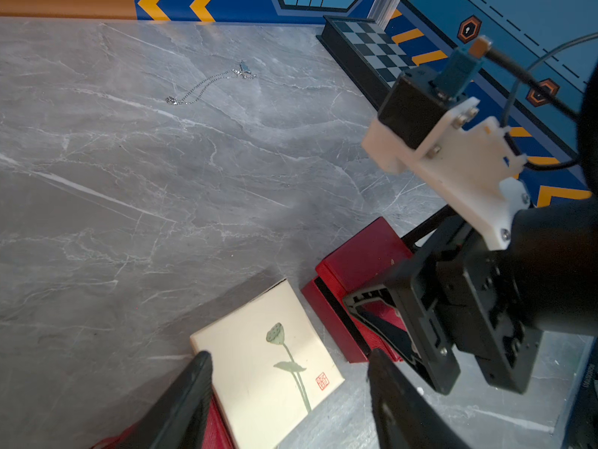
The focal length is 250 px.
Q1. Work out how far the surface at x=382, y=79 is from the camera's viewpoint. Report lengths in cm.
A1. 45.9

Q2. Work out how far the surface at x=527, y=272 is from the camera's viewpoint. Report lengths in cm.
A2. 11.9

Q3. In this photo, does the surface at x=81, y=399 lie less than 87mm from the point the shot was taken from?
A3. nope

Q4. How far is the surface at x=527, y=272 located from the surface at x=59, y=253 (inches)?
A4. 12.6

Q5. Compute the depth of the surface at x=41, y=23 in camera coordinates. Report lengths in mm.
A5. 309

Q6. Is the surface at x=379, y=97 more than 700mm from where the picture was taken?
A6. nope

